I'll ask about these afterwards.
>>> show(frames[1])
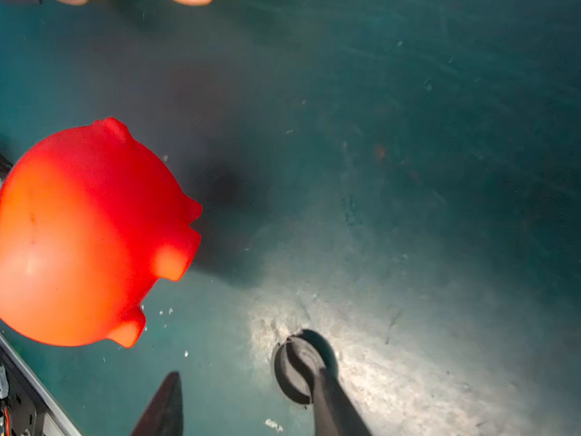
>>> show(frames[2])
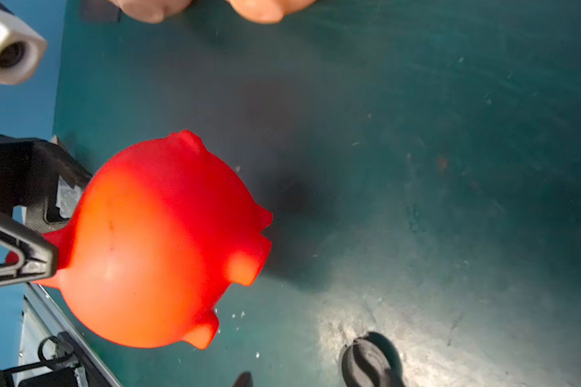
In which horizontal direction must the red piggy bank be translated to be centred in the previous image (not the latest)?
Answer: Right
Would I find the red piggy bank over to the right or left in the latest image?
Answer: Left
